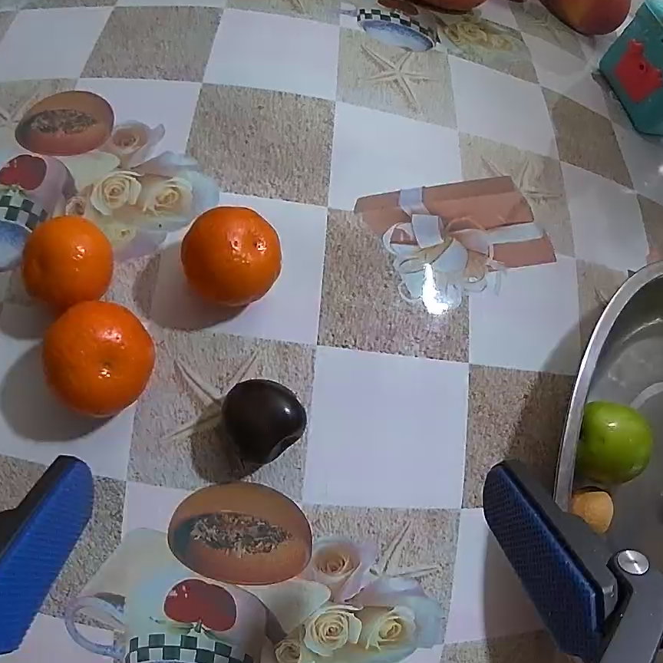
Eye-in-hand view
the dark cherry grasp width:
2.7 centimetres
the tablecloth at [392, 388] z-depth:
18.4 centimetres
